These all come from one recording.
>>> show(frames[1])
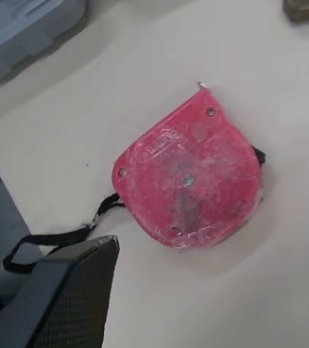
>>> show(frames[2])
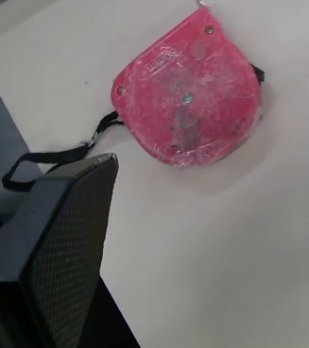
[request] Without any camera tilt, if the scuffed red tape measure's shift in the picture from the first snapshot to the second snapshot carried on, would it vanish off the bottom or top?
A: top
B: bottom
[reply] A
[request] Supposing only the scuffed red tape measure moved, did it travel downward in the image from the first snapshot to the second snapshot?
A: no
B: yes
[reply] A
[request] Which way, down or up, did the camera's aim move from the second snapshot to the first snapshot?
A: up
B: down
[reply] A
